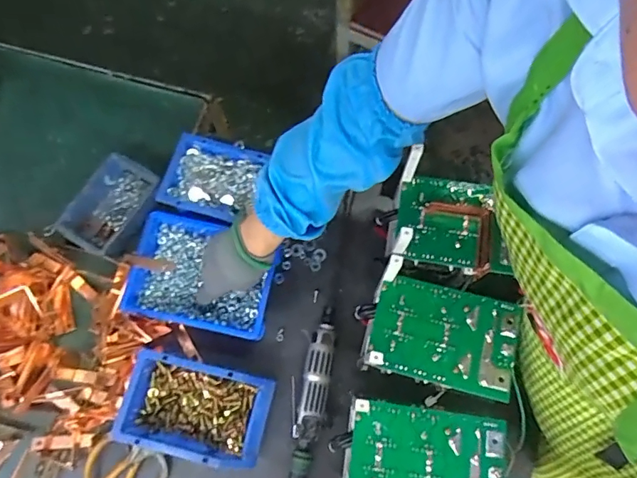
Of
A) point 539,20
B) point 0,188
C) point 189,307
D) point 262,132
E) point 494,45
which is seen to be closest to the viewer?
point 539,20

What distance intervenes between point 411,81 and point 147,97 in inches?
21.04

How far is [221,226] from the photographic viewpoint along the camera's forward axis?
0.666 m

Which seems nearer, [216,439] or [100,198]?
[216,439]

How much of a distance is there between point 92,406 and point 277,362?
25.3cm

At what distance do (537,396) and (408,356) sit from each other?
0.165 meters

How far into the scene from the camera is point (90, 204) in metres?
0.706

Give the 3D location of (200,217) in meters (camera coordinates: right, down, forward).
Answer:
(-0.166, -0.030, 0.659)

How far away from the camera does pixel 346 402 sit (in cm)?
65.7

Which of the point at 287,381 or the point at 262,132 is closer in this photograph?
the point at 287,381

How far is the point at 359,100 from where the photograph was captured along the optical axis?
0.428 meters

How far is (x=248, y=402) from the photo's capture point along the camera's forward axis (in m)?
0.626

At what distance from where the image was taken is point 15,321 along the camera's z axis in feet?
2.176

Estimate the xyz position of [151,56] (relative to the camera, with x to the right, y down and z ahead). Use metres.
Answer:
(-0.523, -0.569, 1.462)

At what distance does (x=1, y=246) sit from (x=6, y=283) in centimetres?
8.4

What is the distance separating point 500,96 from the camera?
13.21 inches

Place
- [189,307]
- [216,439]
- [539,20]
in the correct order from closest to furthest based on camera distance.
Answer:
[539,20], [216,439], [189,307]

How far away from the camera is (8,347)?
2.102 feet

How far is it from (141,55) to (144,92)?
834 mm

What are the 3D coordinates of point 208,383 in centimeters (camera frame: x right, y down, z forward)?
(-14.6, 19.1, 62.0)

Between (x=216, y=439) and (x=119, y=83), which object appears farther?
(x=119, y=83)

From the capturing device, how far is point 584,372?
30.2cm

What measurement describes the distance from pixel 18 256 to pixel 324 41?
1363 mm
